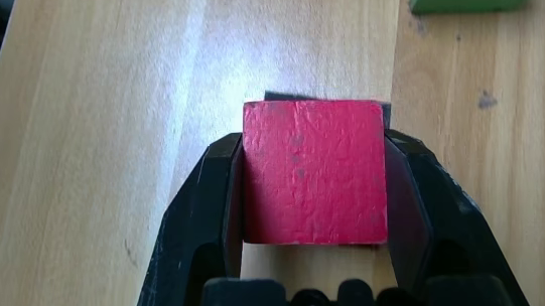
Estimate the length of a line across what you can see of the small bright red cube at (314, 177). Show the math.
Real size: about 4.1 cm
Edge pixels: (314, 100), (315, 242)
Size in the image = sqrt((315 - 314)^2 + (242 - 100)^2) = 142 px
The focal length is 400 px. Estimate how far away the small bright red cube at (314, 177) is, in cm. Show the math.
Distance from the camera = focal length * real size / size in the image = 400 * 4.1 / 142 = 11.5 cm
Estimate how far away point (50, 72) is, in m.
0.168
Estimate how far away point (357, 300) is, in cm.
6.1
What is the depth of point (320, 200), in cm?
11.2
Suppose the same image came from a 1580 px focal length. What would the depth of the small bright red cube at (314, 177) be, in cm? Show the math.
Distance from the camera = focal length * real size / size in the image = 1580 * 4.1 / 142 = 45.6 cm
